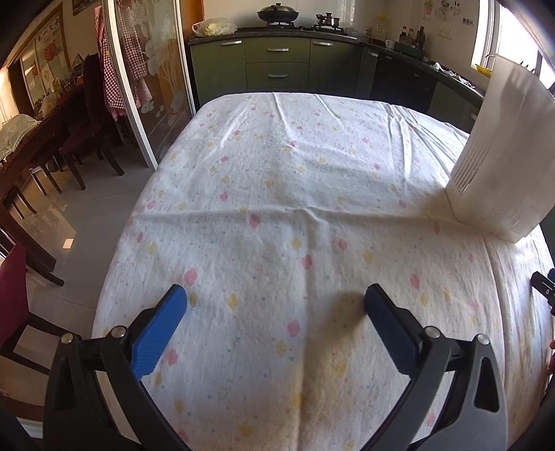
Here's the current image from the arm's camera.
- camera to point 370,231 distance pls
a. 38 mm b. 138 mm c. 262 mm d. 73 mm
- b
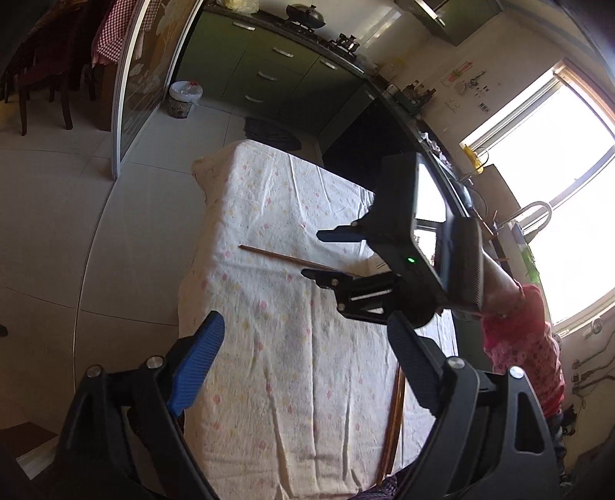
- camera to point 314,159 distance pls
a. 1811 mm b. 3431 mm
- a
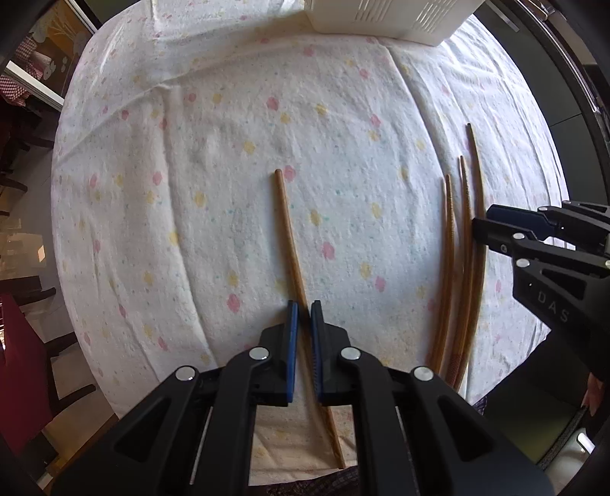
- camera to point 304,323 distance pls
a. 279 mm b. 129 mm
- b
